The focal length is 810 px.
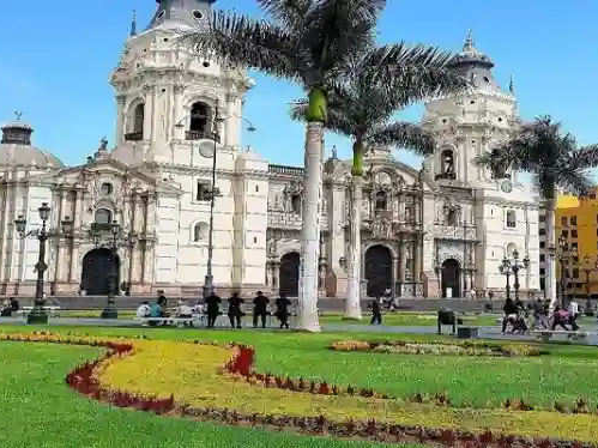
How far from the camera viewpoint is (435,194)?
67.8m

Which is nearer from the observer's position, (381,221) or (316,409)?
(316,409)

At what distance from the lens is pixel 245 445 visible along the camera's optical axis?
20.8 ft

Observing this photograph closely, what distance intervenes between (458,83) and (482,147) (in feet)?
151

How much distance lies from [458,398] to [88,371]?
195 inches

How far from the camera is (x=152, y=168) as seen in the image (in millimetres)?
55505

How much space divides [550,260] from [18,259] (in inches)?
1268

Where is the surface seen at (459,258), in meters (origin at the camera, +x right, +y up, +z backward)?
(13.85, -2.94, -69.25)

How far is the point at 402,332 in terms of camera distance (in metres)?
25.5

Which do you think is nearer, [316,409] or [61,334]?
[316,409]

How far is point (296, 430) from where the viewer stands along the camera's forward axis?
7.07 meters

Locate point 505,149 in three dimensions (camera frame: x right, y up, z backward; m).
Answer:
(11.57, 4.20, -45.02)

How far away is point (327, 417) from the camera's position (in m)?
7.30

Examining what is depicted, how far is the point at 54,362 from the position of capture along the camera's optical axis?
42.7ft

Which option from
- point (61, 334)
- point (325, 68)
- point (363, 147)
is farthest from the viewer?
point (363, 147)

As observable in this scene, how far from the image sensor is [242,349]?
15828 mm

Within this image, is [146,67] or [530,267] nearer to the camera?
[146,67]

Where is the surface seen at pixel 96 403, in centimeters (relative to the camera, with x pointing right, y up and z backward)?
(-209, -185, -840)

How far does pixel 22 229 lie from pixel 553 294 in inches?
1123

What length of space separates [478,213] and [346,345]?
5540 cm

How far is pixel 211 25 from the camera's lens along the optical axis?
2499cm

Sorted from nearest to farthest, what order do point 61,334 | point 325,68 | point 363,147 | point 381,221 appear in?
point 61,334 → point 325,68 → point 363,147 → point 381,221

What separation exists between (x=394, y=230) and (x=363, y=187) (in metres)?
4.45
